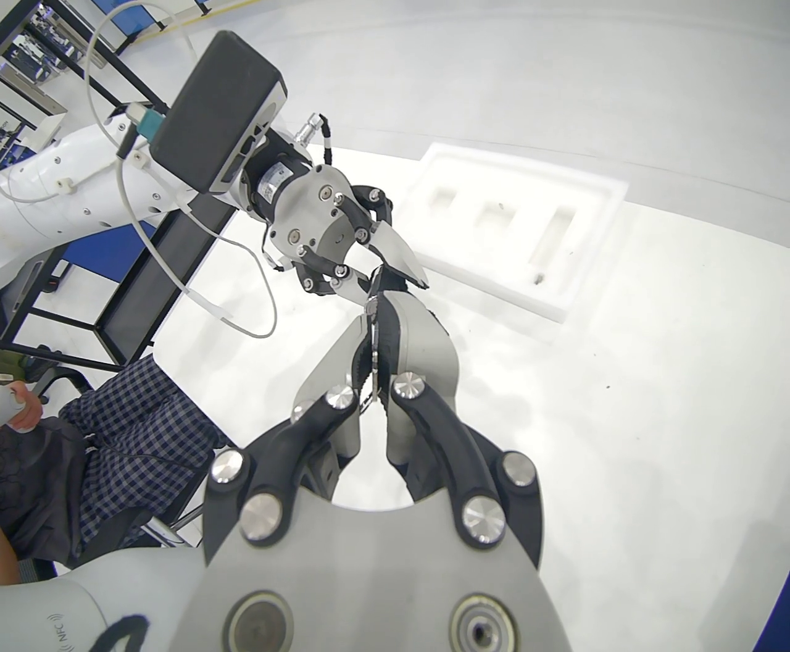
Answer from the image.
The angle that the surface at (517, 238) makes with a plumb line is 88°.
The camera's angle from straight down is 25°.
